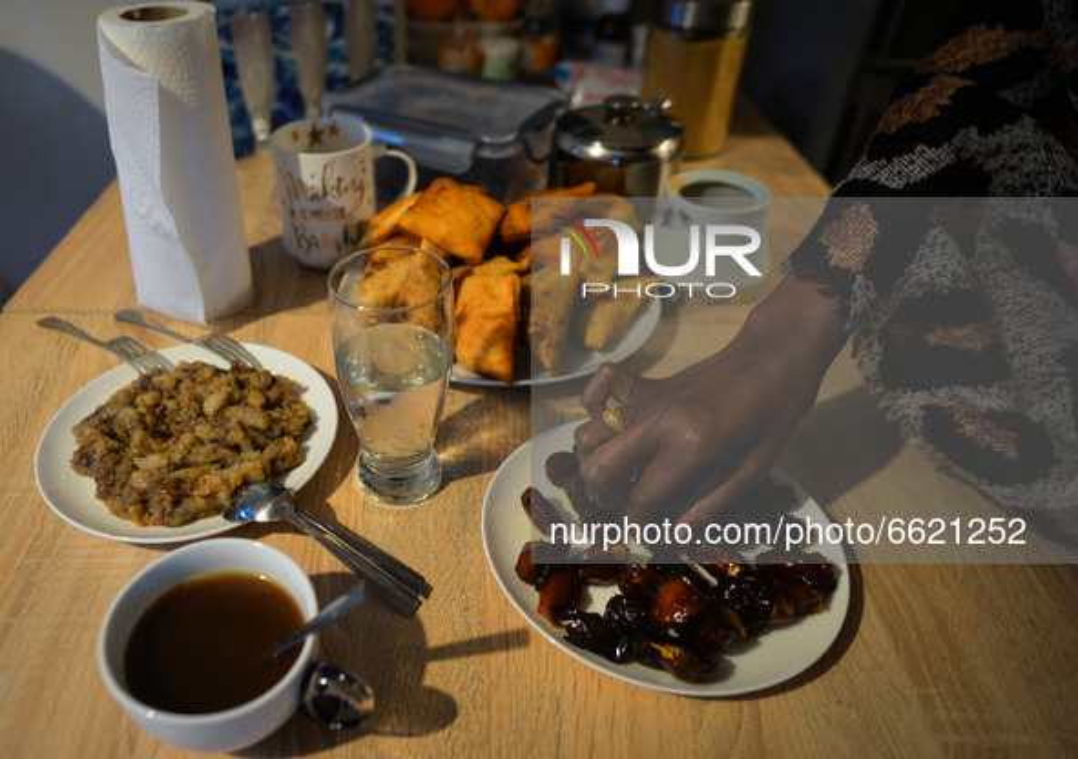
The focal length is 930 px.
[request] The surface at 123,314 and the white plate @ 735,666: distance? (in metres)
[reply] 0.512 metres
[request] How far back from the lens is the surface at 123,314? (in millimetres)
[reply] 702 millimetres
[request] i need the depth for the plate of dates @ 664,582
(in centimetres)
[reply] 49.5 centimetres
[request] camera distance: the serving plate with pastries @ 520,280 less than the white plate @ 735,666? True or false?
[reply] False
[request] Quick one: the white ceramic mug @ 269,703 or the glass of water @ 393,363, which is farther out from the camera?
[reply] The glass of water
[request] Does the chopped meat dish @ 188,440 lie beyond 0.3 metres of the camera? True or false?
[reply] True
